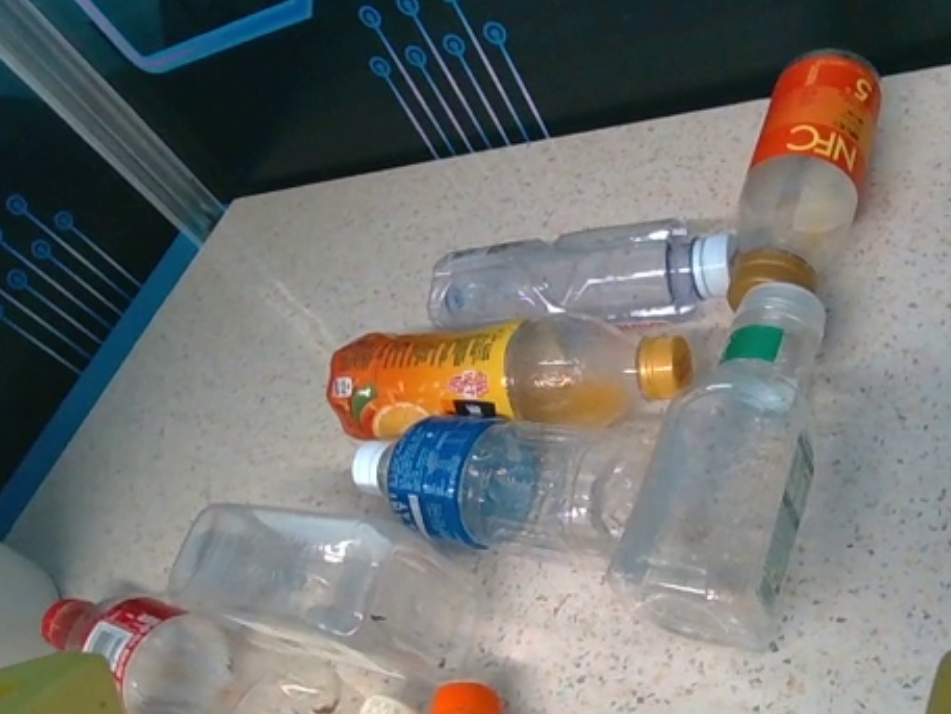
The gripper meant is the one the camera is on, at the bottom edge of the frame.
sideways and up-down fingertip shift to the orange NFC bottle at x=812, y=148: Right 14.8 centimeters; up 0.2 centimeters.
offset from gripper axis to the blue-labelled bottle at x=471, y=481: Left 2.0 centimeters; down 13.0 centimeters.
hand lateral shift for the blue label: Left 4.2 centimeters.
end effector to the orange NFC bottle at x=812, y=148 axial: 34.6 centimeters.
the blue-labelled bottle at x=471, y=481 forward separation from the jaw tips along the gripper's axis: 24.8 centimeters.
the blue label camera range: 38.6 centimeters.
